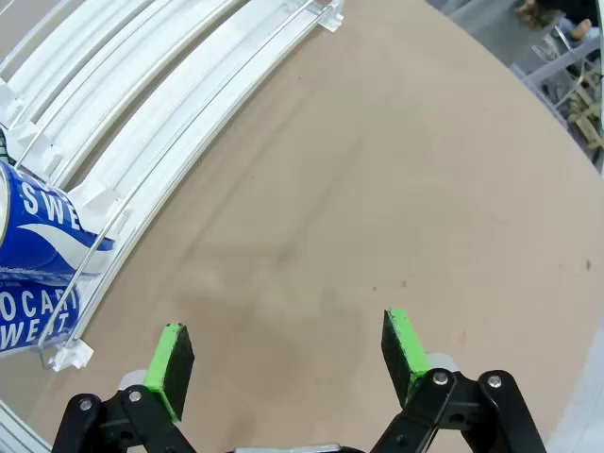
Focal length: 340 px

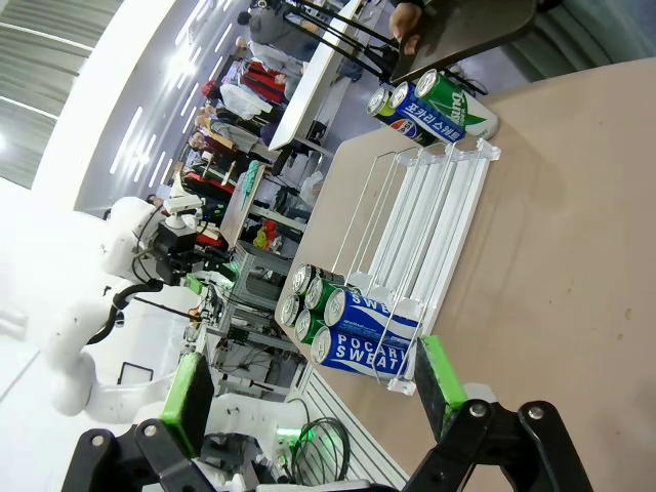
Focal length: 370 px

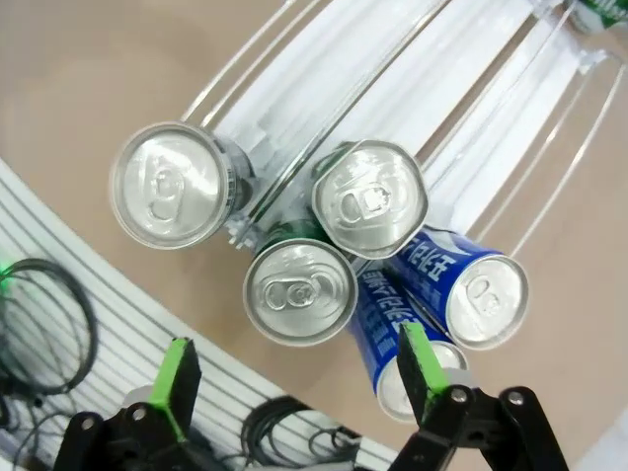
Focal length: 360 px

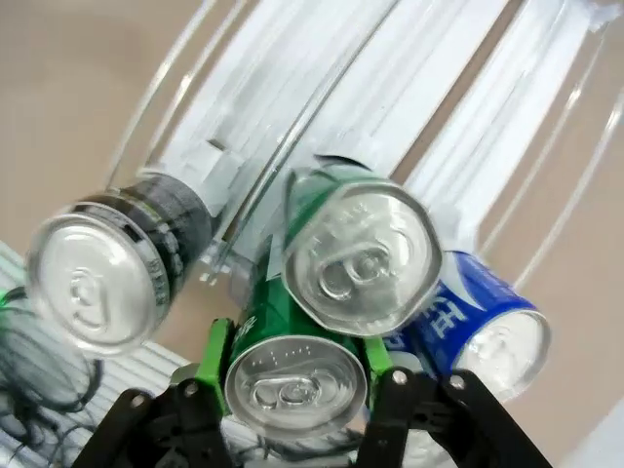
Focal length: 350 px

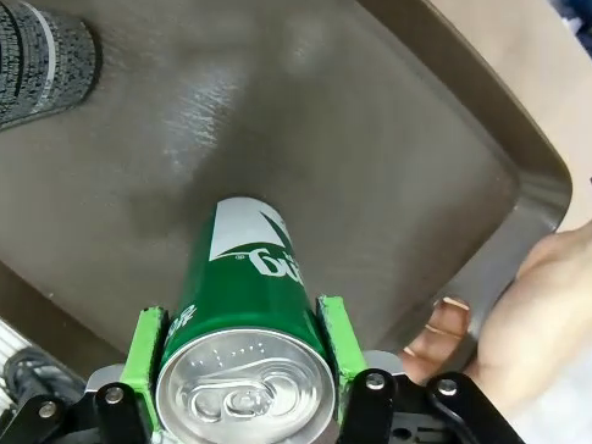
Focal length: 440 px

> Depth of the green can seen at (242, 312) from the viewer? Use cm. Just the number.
12.1
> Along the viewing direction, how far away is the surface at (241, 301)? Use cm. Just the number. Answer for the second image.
256.3
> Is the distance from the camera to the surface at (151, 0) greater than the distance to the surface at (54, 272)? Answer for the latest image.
No.
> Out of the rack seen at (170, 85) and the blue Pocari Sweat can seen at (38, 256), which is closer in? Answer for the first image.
blue Pocari Sweat can
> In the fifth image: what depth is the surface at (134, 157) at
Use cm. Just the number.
22.3
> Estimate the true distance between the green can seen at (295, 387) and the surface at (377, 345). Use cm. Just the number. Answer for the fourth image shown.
3.3
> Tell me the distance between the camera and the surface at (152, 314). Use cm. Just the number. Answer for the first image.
22.8
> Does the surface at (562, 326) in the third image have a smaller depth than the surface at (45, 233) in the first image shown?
No.
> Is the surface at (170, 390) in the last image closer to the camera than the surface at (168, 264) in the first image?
Yes.
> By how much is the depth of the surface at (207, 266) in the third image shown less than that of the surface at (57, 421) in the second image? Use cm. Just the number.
222.8
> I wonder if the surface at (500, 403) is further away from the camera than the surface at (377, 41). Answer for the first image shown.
No.
